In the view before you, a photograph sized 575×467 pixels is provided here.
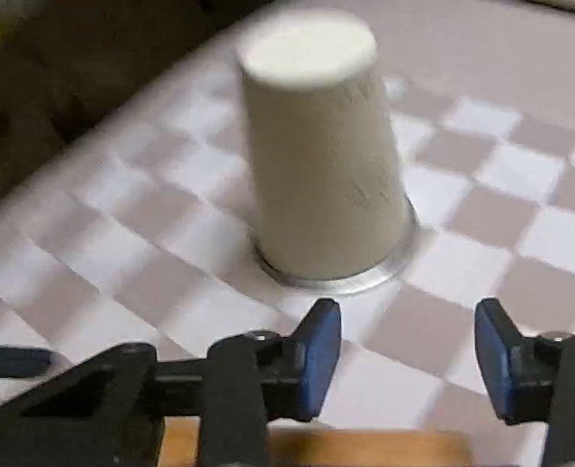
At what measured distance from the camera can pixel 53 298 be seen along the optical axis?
296 mm

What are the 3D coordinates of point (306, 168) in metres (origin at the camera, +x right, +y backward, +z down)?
(0.008, -0.238, -0.026)

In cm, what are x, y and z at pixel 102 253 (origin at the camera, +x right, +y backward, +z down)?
(-10.3, -31.5, 1.2)

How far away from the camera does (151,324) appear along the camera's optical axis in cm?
27.7

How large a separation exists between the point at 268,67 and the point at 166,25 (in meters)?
0.660

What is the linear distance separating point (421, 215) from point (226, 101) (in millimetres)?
171

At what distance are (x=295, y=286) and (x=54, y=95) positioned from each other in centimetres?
42.6

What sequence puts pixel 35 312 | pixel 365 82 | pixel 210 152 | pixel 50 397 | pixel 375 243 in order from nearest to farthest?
pixel 50 397, pixel 365 82, pixel 375 243, pixel 35 312, pixel 210 152

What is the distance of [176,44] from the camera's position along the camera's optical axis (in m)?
0.788

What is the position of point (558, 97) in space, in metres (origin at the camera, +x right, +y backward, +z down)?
(0.214, -0.423, -0.107)

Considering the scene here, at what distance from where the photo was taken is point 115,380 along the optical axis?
85mm

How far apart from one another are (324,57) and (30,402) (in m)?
0.179

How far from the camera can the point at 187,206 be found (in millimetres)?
331

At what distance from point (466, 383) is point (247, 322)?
0.102m

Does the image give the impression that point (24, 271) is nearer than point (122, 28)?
Yes

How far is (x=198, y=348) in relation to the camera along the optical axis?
265 mm

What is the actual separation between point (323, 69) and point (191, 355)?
5.44 inches

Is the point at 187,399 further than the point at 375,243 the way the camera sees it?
No

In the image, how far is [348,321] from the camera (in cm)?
26.2

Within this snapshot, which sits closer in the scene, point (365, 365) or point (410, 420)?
point (410, 420)

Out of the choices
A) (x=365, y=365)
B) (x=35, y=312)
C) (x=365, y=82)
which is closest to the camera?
(x=365, y=82)

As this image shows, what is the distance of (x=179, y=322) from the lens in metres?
0.276

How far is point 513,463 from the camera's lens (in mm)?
200
